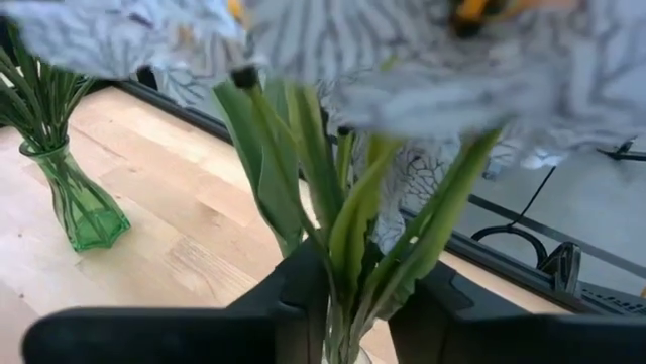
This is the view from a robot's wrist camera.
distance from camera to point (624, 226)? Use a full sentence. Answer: The distance between the lens and point (624, 226) is 162.8 centimetres.
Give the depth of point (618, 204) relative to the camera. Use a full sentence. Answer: The depth of point (618, 204) is 175.2 centimetres.
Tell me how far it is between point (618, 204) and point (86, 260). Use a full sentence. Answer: Point (86, 260) lies at a distance from point (618, 204) of about 232.2 centimetres.
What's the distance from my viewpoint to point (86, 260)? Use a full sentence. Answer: Point (86, 260) lies at roughly 34.9 centimetres from the camera.
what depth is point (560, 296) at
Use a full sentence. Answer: The range from the camera to point (560, 296) is 35.1 centimetres.
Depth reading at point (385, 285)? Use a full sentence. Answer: Measured from the camera, point (385, 285) is 8.3 centimetres away.
